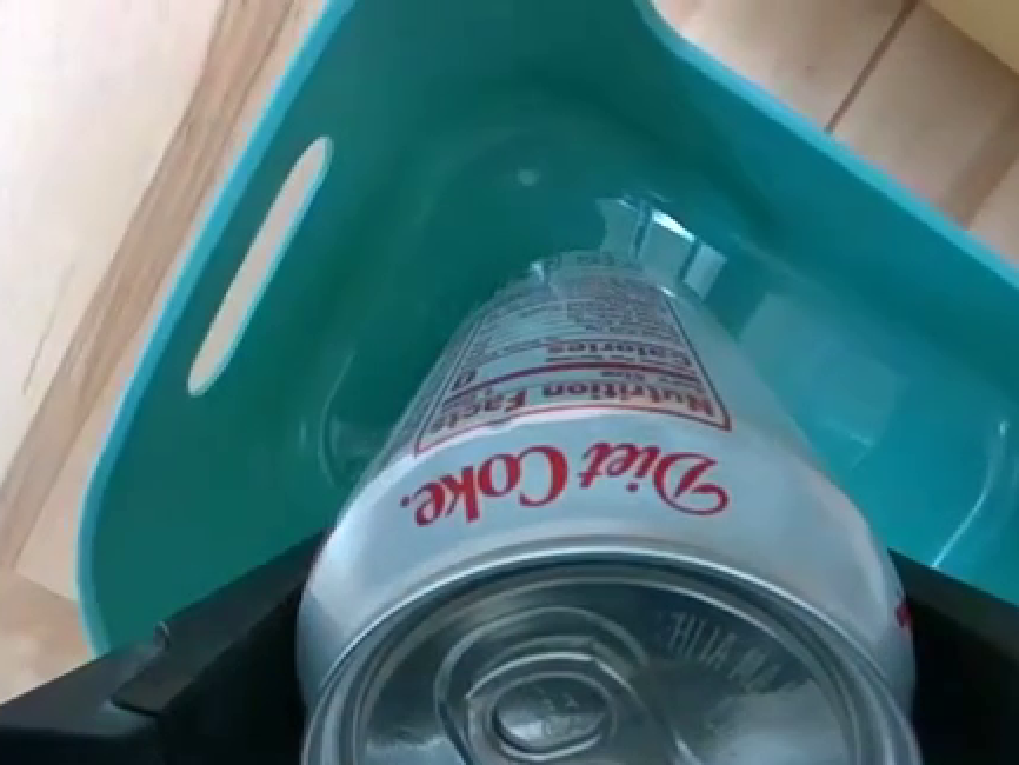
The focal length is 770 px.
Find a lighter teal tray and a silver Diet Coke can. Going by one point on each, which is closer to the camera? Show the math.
Lighter teal tray: pixel (535, 128), depth: about 16.9 cm
Silver Diet Coke can: pixel (608, 650), depth: about 6.7 cm
Depths: 6.7 < 16.9
Answer: silver Diet Coke can
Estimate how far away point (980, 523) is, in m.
0.20
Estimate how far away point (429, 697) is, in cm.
6.9
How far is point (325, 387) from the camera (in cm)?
18.2
